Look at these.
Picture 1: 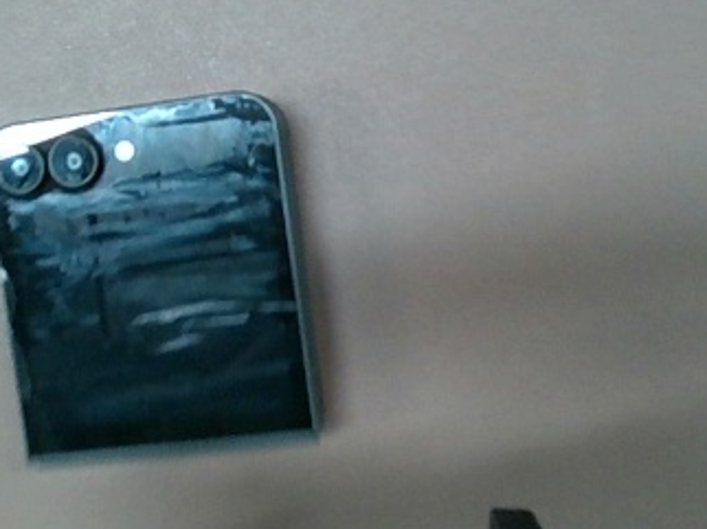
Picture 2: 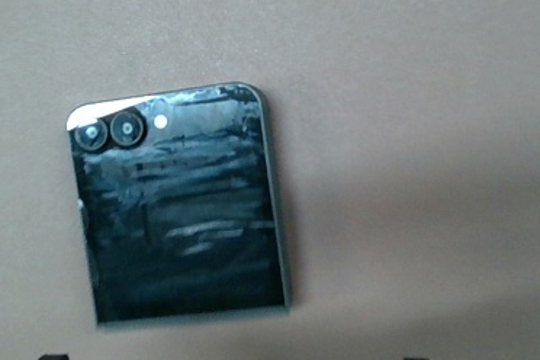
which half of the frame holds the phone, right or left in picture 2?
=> Left
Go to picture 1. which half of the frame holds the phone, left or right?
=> Left
